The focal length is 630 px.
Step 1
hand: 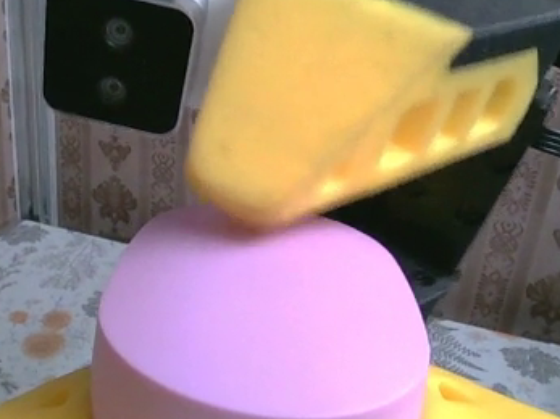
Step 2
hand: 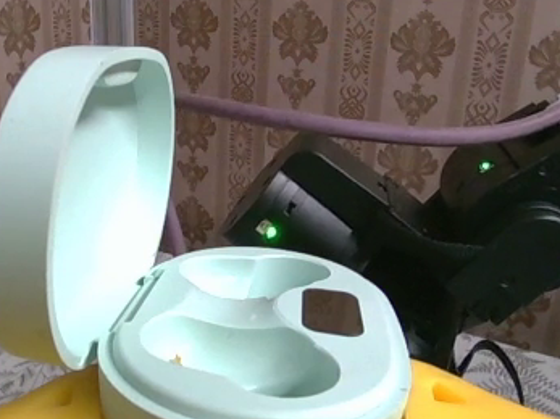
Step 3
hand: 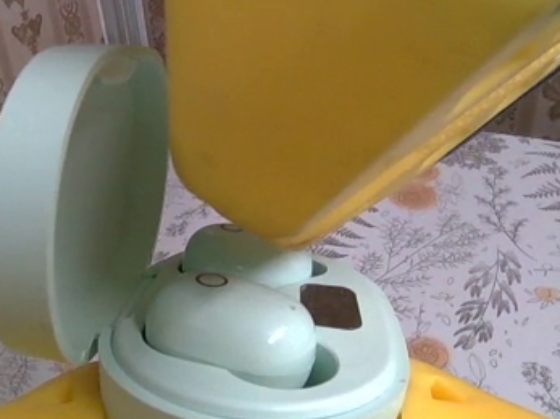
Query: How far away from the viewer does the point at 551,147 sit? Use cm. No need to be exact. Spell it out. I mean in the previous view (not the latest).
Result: Twenty-seven centimetres
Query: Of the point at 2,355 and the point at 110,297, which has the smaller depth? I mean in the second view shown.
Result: The point at 110,297
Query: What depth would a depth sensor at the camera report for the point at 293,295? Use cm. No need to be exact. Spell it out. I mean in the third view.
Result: Nine centimetres
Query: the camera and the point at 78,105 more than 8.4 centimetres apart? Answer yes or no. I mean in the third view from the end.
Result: Yes
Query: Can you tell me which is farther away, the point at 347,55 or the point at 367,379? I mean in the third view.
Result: The point at 367,379
